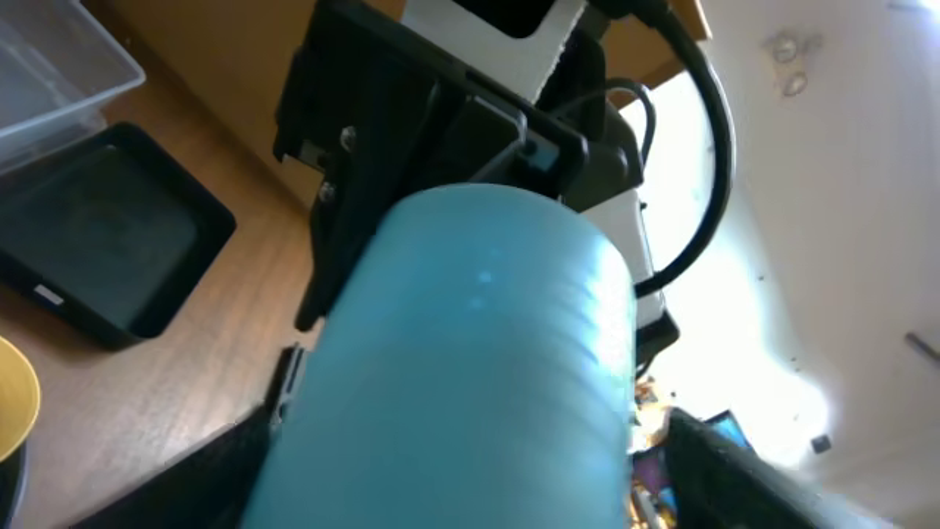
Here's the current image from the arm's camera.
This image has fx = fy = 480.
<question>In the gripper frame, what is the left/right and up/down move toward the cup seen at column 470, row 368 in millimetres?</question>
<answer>right by 1, then up by 23</answer>
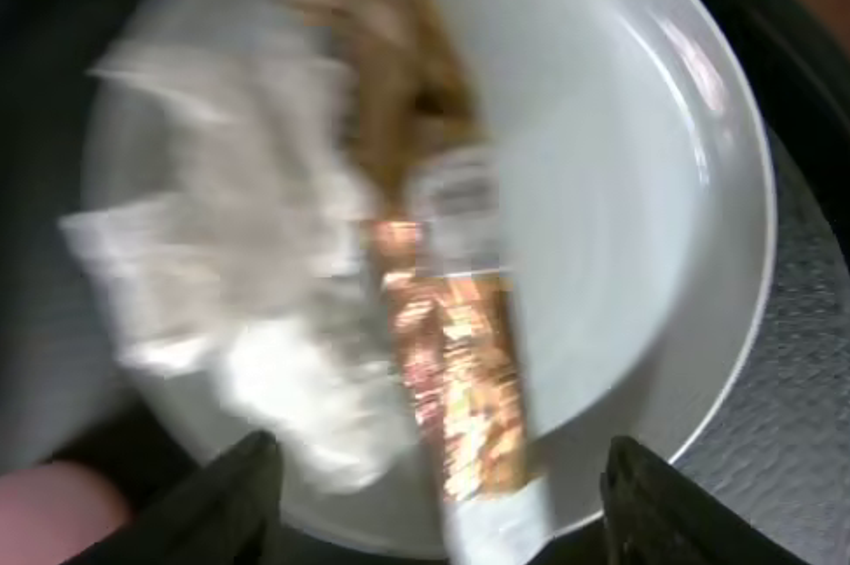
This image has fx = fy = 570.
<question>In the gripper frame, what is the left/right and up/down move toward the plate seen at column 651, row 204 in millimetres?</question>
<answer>right by 63, then up by 15</answer>
